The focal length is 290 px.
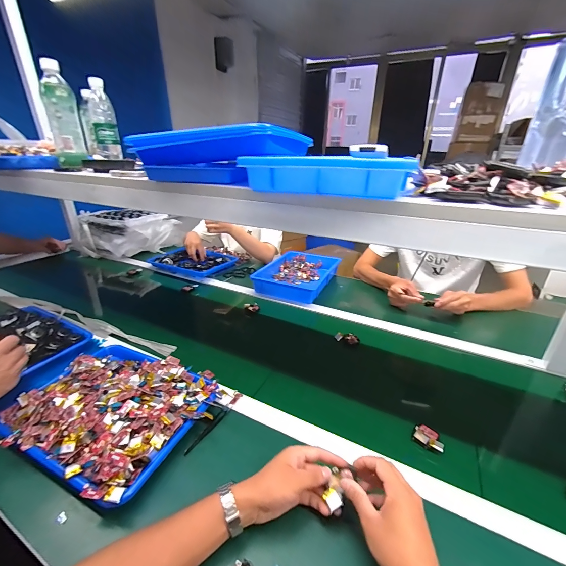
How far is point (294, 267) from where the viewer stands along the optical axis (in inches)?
46.33

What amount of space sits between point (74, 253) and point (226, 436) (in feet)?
4.17

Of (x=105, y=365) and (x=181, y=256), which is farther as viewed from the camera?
(x=181, y=256)

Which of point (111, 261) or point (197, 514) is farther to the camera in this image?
point (111, 261)

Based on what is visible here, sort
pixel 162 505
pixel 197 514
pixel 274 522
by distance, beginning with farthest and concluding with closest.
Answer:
pixel 162 505, pixel 274 522, pixel 197 514

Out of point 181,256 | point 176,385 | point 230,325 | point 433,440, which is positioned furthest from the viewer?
point 230,325

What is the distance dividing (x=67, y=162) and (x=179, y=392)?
0.58 m

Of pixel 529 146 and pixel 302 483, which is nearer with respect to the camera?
pixel 302 483

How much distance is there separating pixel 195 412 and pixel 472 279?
104.1 centimetres

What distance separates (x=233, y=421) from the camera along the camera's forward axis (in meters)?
0.55

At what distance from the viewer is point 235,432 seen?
54.2 centimetres

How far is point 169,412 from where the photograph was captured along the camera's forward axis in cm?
49.0

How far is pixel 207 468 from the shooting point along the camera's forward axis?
0.49m

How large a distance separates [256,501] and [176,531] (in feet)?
0.31

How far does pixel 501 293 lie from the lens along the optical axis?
0.87 metres

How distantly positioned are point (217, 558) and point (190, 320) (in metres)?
1.46

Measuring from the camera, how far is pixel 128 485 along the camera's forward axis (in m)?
0.41

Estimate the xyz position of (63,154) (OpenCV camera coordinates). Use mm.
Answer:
(-475, -279, 619)

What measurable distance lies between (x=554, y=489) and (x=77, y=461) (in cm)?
72.2

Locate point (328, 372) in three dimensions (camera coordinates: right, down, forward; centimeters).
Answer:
(21.1, 41.6, 133.2)

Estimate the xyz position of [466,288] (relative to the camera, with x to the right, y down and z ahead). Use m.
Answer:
(0.686, 0.020, 1.068)

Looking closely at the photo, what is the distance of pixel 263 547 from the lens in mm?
366

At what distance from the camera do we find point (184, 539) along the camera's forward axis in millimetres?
328
